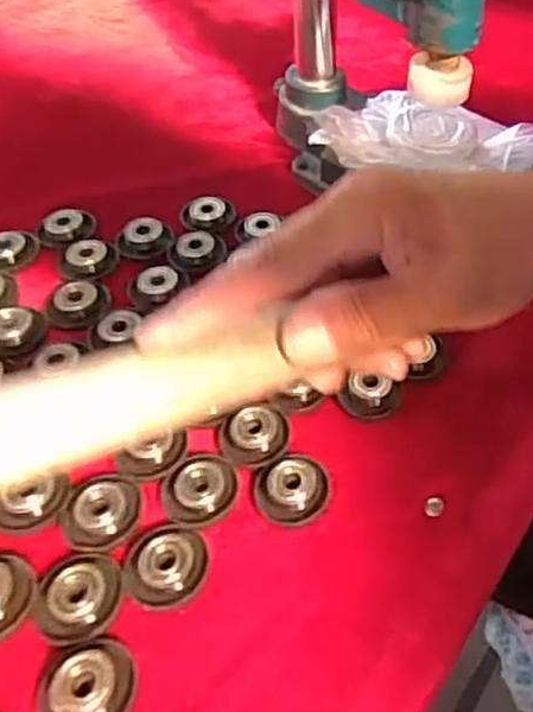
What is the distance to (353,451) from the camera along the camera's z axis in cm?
36.6

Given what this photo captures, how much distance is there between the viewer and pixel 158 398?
0.260m

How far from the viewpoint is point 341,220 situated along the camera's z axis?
0.816 feet

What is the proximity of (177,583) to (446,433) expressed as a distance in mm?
136

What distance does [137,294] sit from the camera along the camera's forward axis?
16.91 inches

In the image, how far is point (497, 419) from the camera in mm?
373

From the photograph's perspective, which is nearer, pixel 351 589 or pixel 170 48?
pixel 351 589

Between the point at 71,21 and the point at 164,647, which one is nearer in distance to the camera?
the point at 164,647

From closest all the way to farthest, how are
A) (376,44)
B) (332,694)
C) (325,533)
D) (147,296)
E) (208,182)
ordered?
(332,694)
(325,533)
(147,296)
(208,182)
(376,44)

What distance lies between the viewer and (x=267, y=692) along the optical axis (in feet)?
1.011

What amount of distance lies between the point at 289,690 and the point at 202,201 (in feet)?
0.921

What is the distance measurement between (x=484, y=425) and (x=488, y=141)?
0.186 metres

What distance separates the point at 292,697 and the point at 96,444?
0.125m

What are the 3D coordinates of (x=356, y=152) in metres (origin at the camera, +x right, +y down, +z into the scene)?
(0.057, -0.130, 0.451)

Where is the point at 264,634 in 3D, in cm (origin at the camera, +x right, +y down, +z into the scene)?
(0.3, 10.3, 32.1)

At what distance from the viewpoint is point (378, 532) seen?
345 millimetres

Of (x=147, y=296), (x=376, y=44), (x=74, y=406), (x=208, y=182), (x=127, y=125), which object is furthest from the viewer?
(x=376, y=44)

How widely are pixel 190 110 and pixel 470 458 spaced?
1.153ft

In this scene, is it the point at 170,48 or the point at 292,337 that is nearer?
the point at 292,337

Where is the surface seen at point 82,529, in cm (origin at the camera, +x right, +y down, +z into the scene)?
(-7.2, 6.7, 35.1)

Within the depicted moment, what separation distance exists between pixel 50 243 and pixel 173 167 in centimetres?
9.9

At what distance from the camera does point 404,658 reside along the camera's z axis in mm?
311

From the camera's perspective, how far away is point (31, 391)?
0.245 m
